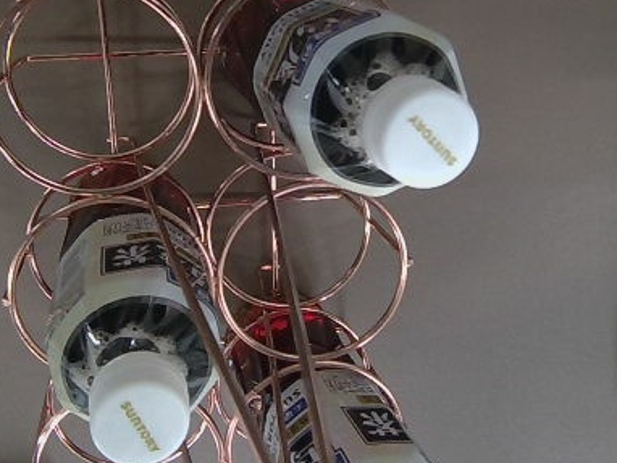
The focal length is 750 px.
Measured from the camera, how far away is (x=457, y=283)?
471 millimetres

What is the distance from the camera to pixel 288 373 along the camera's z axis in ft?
1.314

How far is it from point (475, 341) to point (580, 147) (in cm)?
13.6

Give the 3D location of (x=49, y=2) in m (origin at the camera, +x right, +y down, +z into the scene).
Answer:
(-0.139, -0.123, 0.393)

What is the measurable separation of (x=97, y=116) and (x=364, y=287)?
189mm

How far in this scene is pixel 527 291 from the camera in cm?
47.8

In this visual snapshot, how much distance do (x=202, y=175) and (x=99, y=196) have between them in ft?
0.245

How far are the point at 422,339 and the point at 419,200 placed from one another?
92 mm

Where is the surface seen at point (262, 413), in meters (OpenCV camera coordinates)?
(-0.025, 0.097, 0.404)

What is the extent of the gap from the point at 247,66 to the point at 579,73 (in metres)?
0.200

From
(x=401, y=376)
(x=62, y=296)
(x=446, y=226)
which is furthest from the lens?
(x=401, y=376)

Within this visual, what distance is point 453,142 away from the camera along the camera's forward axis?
0.229 metres

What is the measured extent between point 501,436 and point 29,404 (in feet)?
0.999

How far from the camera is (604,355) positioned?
49.8 cm

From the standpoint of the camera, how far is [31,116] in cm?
41.1

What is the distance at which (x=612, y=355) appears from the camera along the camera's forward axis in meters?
0.499

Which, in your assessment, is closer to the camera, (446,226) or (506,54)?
(506,54)

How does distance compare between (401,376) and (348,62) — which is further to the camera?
(401,376)

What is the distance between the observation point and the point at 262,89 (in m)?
0.319

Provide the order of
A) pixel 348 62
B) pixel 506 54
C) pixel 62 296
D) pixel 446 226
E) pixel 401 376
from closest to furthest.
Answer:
pixel 348 62
pixel 62 296
pixel 506 54
pixel 446 226
pixel 401 376

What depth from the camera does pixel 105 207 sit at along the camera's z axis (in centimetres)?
37.1

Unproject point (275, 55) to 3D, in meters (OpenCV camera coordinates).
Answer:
(-0.014, -0.073, 0.306)
